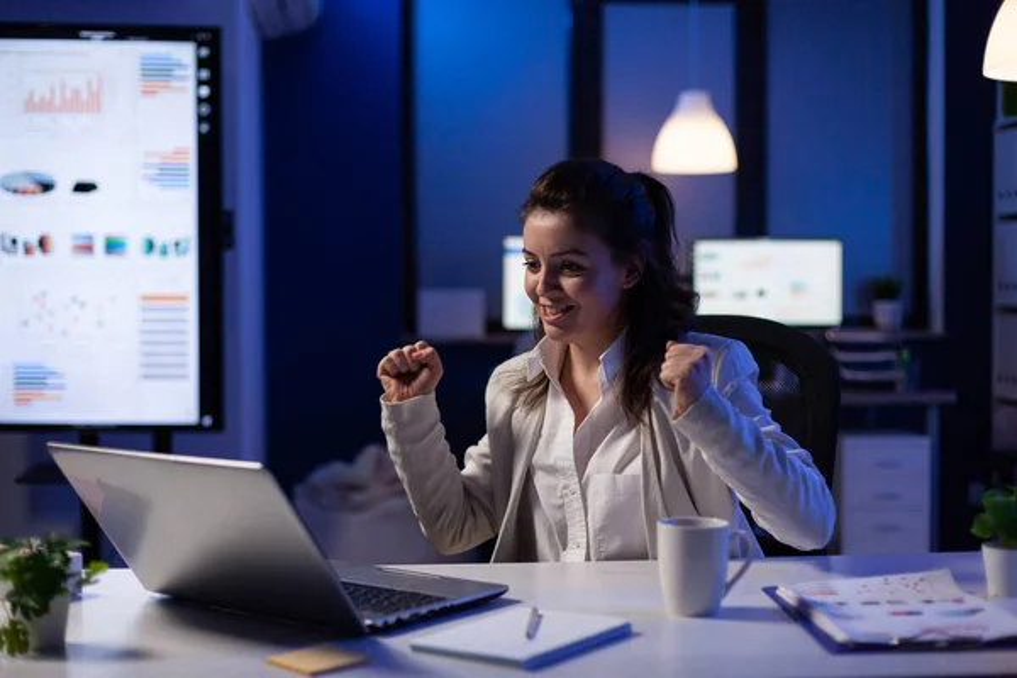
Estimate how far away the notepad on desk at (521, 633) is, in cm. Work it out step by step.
Edge pixels: (412, 648), (631, 626)
Real span parallel to the image plane ≈ 21.7 cm
Span in the image = √((631 − 412)² + (648 − 626)²) = 220 px
Focal length ≈ 1320 px
Depth = focal length × real span / span in the image = 1320 × 21.7 / 220 = 130.2 cm
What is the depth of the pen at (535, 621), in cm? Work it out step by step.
Edge pixels: (537, 607), (529, 640)
Real span parallel to the image plane ≈ 3.4 cm
Span in the image = √((537 − 529)² + (640 − 607)²) = 34 px
Depth = focal length × real span / span in the image = 1320 × 3.4 / 34 = 132.0 cm
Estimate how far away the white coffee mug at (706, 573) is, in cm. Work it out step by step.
Edge pixels: (705, 517), (705, 616)
Real span parallel to the image plane ≈ 10.7 cm
Span in the image = 616 − 517 = 99 px
Depth = focal length × real span / span in the image = 1320 × 10.7 / 99 = 142.7 cm
